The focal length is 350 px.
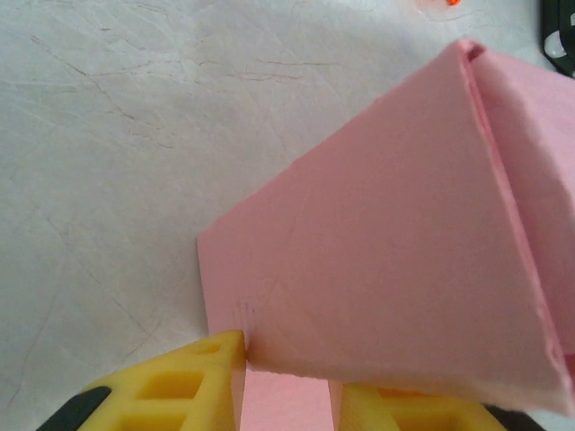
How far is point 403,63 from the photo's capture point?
7.92 inches

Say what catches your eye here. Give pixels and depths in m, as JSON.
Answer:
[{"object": "raised panel", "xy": [395, 242], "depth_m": 0.056}]

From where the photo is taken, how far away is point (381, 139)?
0.059 meters

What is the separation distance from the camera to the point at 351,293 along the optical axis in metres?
0.063

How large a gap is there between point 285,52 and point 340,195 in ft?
0.370

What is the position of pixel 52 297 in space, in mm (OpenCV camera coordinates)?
(-65, 23, 99)

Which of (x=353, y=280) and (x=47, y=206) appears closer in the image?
(x=353, y=280)

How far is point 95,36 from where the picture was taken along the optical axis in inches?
4.50

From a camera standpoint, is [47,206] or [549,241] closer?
[549,241]

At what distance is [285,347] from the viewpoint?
0.261 feet

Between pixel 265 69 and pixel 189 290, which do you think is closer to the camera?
pixel 189 290

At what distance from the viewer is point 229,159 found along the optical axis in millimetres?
135

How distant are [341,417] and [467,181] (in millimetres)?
56

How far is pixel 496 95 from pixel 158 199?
0.101 m

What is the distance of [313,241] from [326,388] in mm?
99

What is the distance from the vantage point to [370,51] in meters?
0.187

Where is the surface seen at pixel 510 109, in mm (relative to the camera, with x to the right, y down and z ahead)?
(29, -14, 45)

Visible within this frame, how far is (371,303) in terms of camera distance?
0.059m
